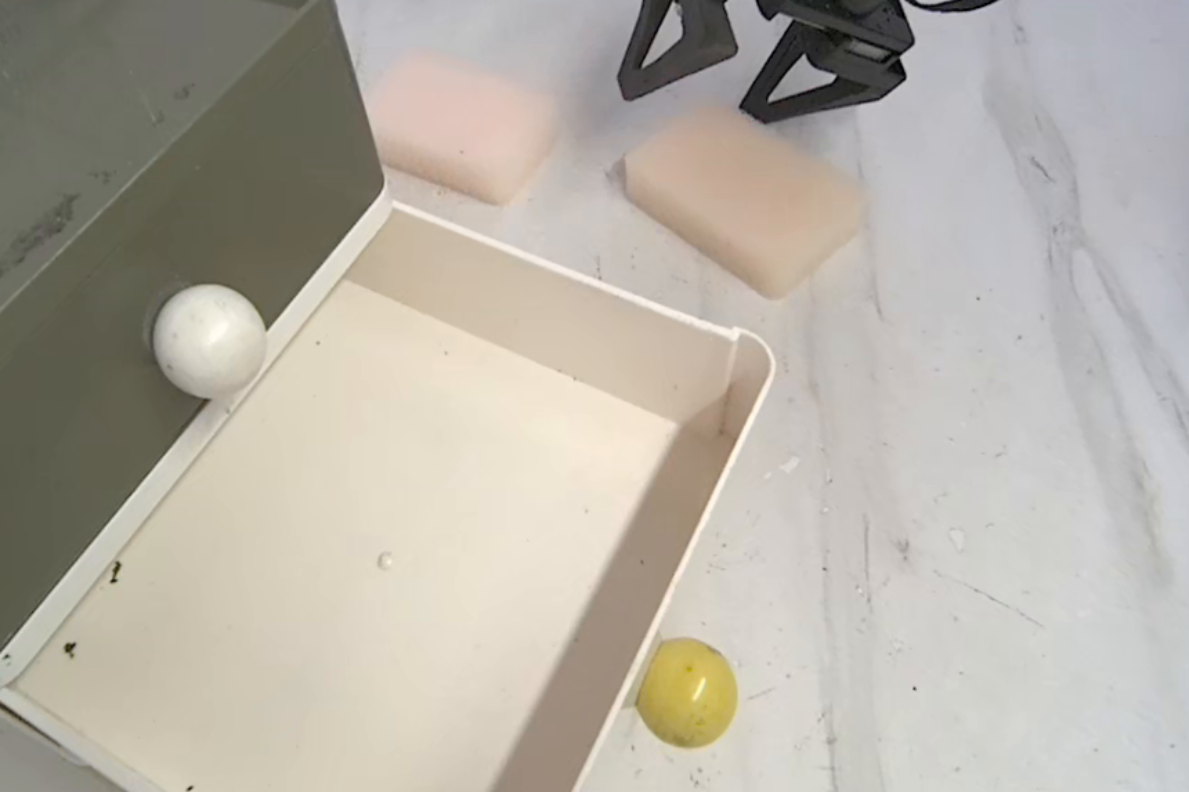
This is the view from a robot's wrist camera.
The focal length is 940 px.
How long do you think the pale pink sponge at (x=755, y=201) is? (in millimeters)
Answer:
I'd guess 123 mm.
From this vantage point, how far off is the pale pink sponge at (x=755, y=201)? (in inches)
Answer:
I'd say 20.0 in.
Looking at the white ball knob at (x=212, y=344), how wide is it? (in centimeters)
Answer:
Probably around 2.9 cm.
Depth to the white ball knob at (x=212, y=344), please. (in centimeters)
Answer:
Looks like 24.6 cm.
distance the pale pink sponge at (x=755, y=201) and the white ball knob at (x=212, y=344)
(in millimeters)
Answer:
approx 342 mm
